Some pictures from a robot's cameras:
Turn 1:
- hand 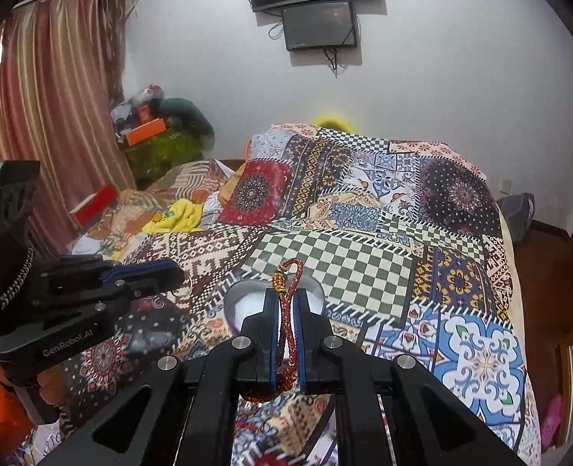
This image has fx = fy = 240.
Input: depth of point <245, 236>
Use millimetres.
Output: 347 millimeters
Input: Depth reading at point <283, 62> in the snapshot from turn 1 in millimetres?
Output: 1135 millimeters
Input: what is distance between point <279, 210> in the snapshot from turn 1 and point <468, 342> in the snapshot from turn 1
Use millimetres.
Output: 484 millimeters
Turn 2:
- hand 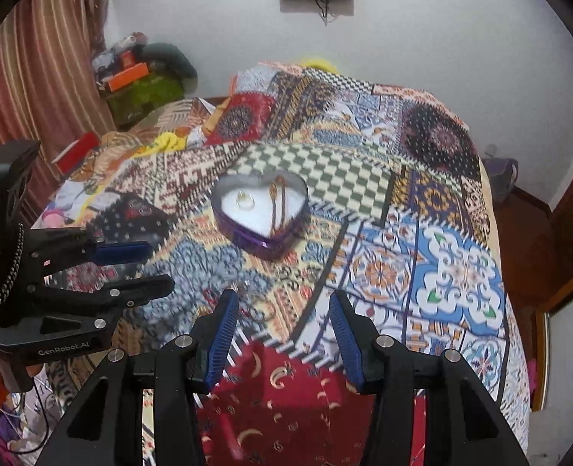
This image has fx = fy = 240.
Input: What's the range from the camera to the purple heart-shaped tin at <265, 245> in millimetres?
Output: 205 millimeters
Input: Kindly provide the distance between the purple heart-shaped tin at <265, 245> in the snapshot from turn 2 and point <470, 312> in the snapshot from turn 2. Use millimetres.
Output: 217 millimeters
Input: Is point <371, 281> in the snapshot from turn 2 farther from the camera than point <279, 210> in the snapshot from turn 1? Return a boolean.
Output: false
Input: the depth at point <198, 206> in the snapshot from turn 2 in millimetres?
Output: 278 millimeters
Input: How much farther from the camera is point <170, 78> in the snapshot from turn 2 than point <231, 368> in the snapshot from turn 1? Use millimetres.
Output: 1199 millimeters
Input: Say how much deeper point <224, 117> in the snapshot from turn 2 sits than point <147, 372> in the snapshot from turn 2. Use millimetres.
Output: 539 millimeters
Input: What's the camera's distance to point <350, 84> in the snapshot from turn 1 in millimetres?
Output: 1098 millimeters
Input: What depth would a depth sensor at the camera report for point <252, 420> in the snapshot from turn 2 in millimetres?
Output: 105 millimeters
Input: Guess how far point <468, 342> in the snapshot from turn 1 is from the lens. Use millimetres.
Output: 176 millimeters
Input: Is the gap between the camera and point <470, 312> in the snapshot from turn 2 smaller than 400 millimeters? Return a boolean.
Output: true
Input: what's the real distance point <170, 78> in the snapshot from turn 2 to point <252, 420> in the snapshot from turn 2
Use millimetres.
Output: 1851 millimeters
